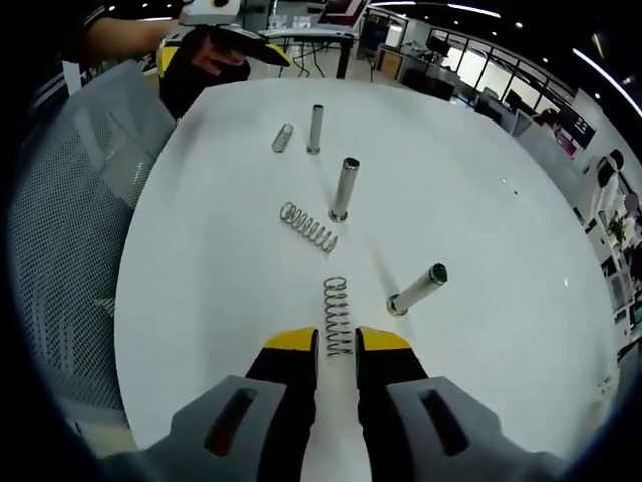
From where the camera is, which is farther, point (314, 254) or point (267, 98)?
point (267, 98)

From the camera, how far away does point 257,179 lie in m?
0.198

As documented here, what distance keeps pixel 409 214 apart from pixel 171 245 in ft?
0.721

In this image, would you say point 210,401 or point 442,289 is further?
point 442,289

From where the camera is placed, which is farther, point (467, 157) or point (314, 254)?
point (467, 157)

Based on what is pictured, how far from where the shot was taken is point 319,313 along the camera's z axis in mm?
132

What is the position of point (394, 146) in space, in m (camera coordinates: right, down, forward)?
(0.094, -0.133, 0.276)

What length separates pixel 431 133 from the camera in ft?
1.126

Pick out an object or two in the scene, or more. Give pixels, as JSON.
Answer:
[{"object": "grey mesh chair", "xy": [70, 201]}]

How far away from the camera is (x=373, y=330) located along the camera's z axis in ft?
0.337

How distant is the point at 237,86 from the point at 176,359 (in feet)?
1.837

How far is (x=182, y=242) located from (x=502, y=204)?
0.411 metres

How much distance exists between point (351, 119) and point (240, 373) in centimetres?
35.6

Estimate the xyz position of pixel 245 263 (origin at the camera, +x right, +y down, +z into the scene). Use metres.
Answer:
(-0.061, 0.018, 0.145)

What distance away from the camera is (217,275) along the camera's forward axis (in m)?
0.136

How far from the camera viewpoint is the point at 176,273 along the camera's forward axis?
130mm

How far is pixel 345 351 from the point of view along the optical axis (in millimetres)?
120

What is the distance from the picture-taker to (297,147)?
238mm
